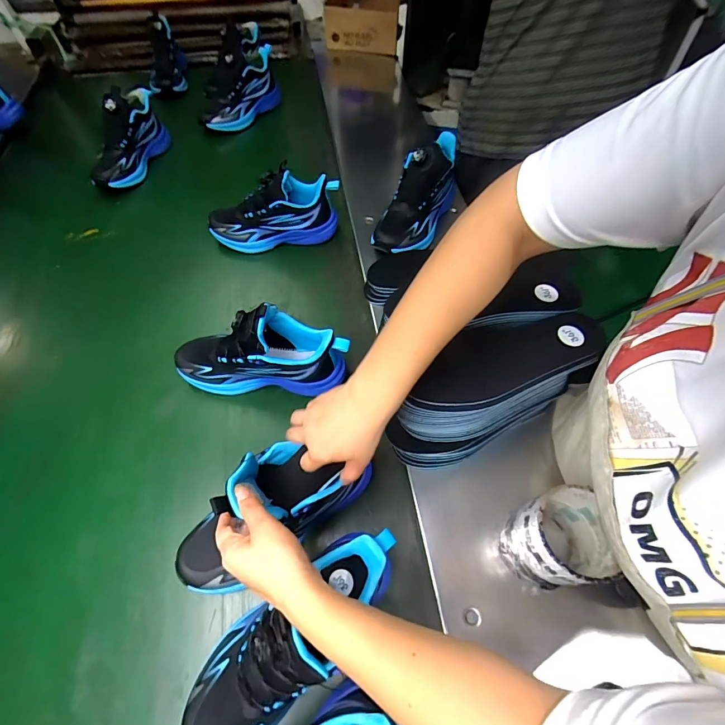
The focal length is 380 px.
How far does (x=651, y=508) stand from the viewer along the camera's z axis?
21.5 centimetres

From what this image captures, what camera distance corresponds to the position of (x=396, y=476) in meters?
0.497

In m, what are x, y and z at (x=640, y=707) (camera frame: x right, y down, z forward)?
(0.145, 0.180, 0.197)

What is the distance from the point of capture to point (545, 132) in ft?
2.455

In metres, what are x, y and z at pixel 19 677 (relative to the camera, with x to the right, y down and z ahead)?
(-0.363, 0.333, 0.399)

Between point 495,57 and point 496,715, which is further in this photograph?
point 495,57

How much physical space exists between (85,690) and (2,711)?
0.078 metres

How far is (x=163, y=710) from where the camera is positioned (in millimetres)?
391

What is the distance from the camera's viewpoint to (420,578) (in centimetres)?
43.8

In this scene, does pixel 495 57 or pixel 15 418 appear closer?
pixel 15 418

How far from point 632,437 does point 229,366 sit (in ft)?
1.485

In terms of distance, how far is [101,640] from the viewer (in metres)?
0.419

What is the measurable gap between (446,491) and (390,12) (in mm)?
1236

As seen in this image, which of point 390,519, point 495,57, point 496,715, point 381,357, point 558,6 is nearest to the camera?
point 496,715

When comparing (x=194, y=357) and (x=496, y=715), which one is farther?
(x=194, y=357)

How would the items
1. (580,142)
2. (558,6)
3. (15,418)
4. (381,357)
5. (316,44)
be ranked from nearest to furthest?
1. (580,142)
2. (381,357)
3. (15,418)
4. (558,6)
5. (316,44)

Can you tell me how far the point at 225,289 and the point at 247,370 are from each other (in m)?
0.235

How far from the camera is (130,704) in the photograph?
393 mm

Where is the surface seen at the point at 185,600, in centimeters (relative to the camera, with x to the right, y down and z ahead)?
(-20.5, 27.5, 43.7)

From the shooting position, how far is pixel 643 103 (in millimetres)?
208

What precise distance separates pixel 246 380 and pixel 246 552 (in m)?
0.279

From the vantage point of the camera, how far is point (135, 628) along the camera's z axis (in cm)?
42.6

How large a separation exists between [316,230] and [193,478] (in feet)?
1.564
